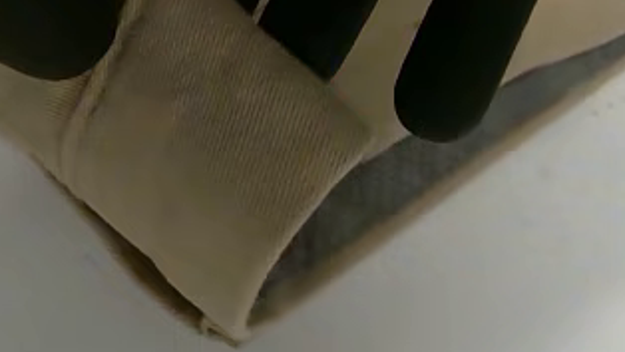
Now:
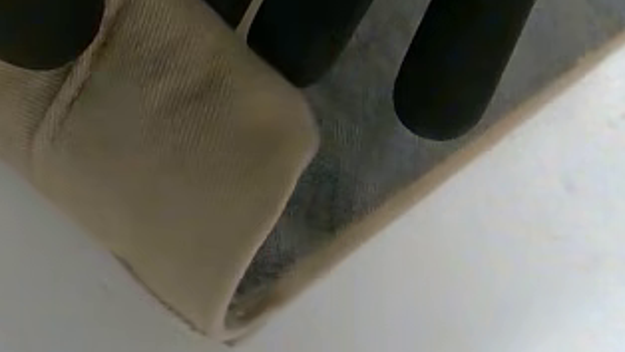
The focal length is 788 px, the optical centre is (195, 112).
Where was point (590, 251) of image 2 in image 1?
[584, 266]
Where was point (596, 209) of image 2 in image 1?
[594, 225]
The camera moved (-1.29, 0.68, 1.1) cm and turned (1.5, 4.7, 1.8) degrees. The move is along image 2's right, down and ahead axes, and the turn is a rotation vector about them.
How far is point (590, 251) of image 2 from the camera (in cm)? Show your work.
In image 1: (584, 266)
Lens distortion: small
Without the rotation = (584, 266) rotated by (-1.5, -4.7, -1.8) degrees = (513, 271)
Disparity in x = 513 − 590 = -77 px
Pixels from centre = 513 − 195 = 318 px
Depth = (focal length × move right − pixels from centre × move ahead) / disparity = (788 × (-1.29) − 318 × 1.1) / (-77) = (-1016.52 − 349.8) / (-77) = -1366.32 / (-77) = 17.7 cm
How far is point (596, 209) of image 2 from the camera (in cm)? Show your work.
In image 1: (594, 225)
Lens distortion: small
Without the rotation = (594, 225) rotated by (-1.5, -4.7, -1.8) degrees = (521, 230)
Disparity in x = 521 − 596 = -75 px
Pixels from centre = 521 − 195 = 326 px
Depth = (focal length × move right − pixels from centre × move ahead) / disparity = (788 × (-1.29) − 326 × 1.1) / (-75) = (-1016.52 − 358.6) / (-75) = -1375.12 / (-75) = 18.3 cm
